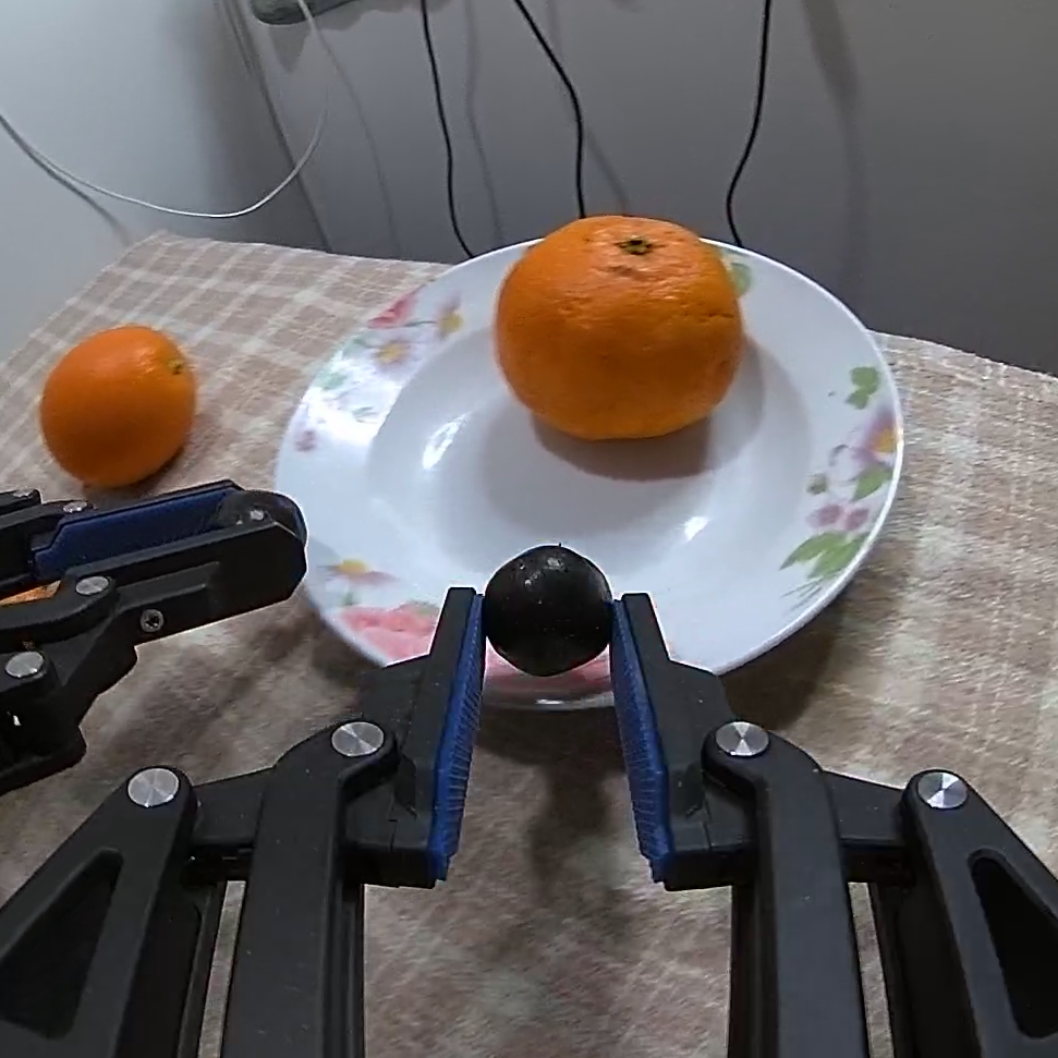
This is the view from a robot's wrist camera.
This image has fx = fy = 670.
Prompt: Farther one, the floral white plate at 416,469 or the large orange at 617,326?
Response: the floral white plate

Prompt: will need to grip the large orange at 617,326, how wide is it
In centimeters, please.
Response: approximately 6.9cm

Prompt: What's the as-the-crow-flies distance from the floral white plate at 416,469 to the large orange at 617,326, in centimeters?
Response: approximately 8.0cm

